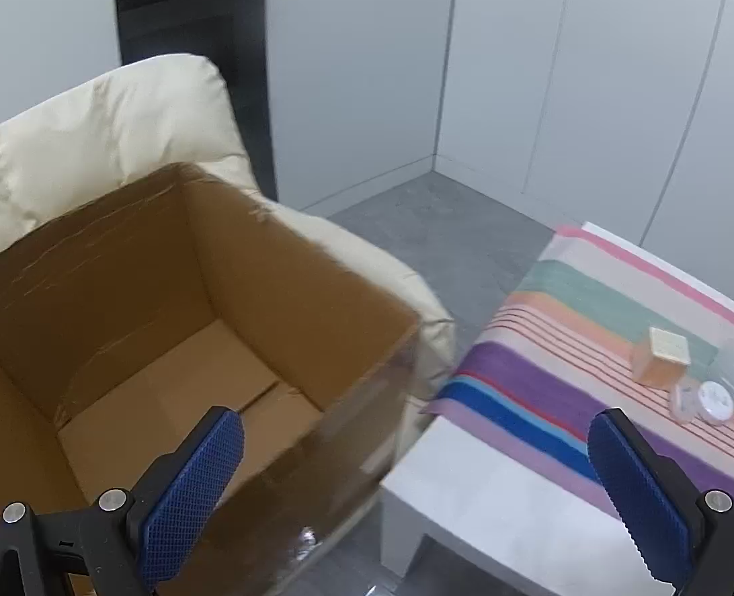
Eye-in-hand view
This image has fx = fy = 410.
Quick one: depth of pixel x=575, y=291? Round it. Reply in plain English.
From the viewpoint of this photo, pixel x=575, y=291 is 49 cm away.
How far does the open cardboard box at x=162, y=337 lie from the point of view of this shot? Round it. Reply in plain English.
From where the picture was taken, the open cardboard box at x=162, y=337 is about 45 cm away.
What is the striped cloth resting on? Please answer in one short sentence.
The striped cloth is resting on a white table.
Please identify which of the white tabletop at x=511, y=512 and the small tan box at x=663, y=354 is nearest the camera. Reply in plain English.
Between the small tan box at x=663, y=354 and the white tabletop at x=511, y=512, the nearer to the camera turns out to be the white tabletop.
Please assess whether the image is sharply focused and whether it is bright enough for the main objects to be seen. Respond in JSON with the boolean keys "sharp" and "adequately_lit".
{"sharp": false, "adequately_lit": true}
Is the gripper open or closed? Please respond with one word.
Open
From where this photo was taken, how far away is the cream armchair at x=74, y=162? Round it. Reply in plain English.
The distance from the camera to the cream armchair at x=74, y=162 is 42 cm.
